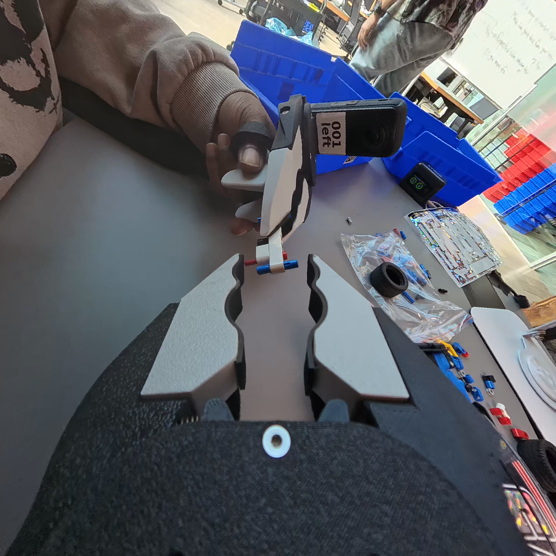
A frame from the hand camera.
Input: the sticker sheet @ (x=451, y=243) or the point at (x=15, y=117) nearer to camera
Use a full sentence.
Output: Depth-wise, of the sticker sheet @ (x=451, y=243) and the point at (x=15, y=117), the nearer is the point at (x=15, y=117).
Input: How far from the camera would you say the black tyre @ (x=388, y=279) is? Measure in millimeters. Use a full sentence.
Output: Seen from the camera, the black tyre @ (x=388, y=279) lies at a depth of 282 mm.
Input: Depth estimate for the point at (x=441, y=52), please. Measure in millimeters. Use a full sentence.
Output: Relative to the camera, the point at (x=441, y=52) sits at a depth of 1475 mm.
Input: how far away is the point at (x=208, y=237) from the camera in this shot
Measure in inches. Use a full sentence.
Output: The point at (x=208, y=237) sits 9.1 in from the camera.
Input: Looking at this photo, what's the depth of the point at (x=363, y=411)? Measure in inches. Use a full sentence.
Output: The camera is separated from the point at (x=363, y=411) by 2.5 in.
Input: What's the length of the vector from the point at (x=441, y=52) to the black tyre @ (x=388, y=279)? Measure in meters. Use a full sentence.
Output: A string stretched from the point at (x=441, y=52) to the black tyre @ (x=388, y=279) would measure 2.067 m.
